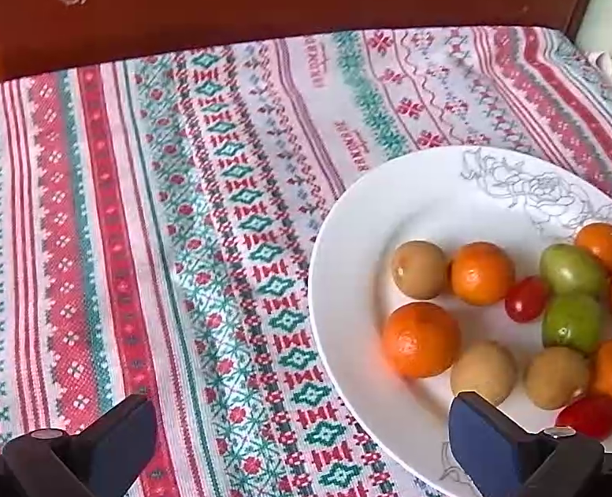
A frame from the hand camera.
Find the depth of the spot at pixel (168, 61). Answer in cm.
33.3cm
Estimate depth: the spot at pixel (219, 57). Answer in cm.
34.3cm
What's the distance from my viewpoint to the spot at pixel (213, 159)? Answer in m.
0.315m
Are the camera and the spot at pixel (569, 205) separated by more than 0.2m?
Yes
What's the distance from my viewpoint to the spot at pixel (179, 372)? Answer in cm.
24.0cm
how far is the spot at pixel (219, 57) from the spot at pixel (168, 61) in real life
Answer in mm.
31mm
